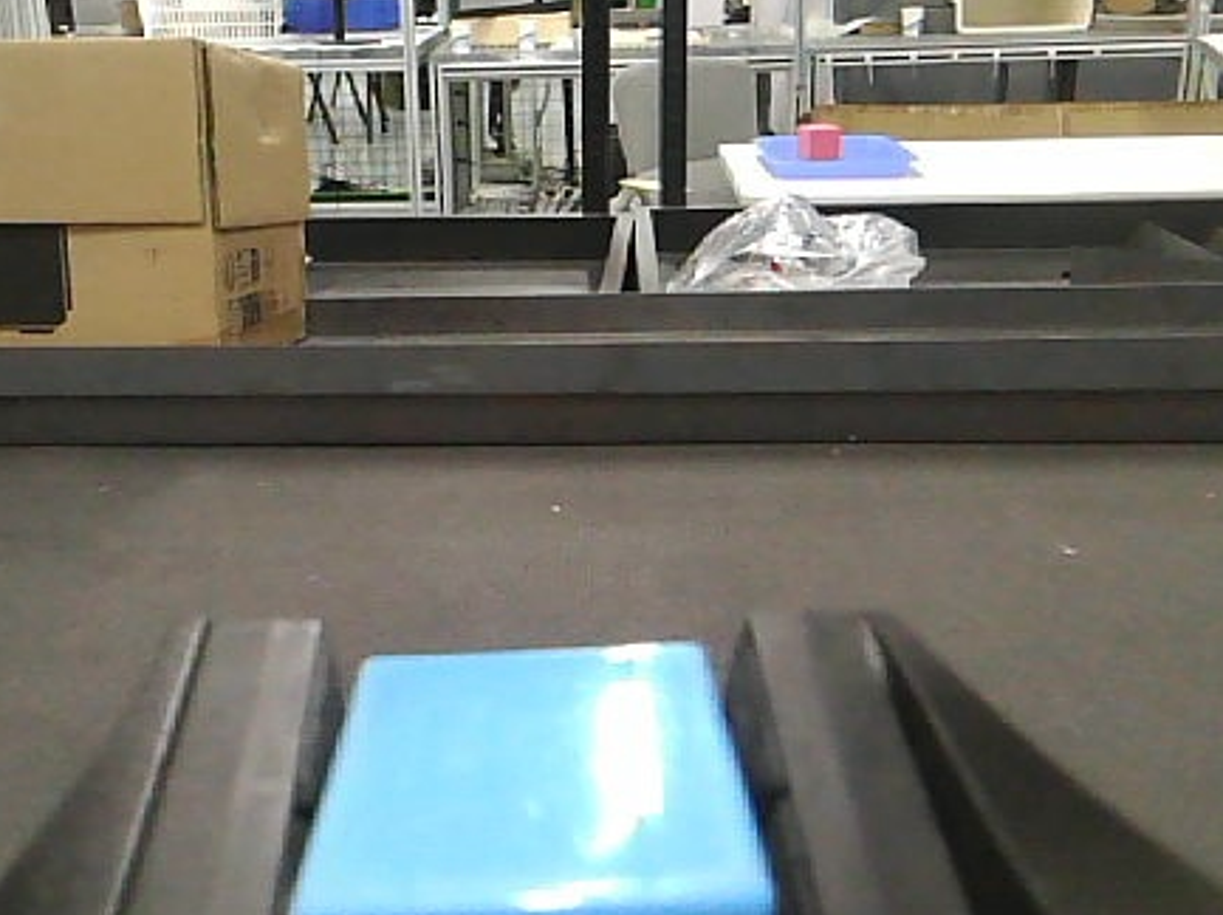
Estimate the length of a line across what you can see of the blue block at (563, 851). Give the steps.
Physical span ≈ 2.7 cm
Edge pixels: (306, 851), (766, 851)
Apparent span = 766 - 306 = 460 px
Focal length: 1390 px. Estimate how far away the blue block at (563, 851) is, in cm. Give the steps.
Depth = focal length · physical span / apparent span = 1390 · 2.7 / 460 = 8.2 cm
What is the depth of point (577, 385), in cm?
96.4
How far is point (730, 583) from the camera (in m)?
0.78
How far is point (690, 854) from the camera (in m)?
0.08
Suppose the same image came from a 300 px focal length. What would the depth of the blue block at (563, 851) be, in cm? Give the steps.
Depth = focal length · physical span / apparent span = 300 · 2.7 / 460 = 1.8 cm
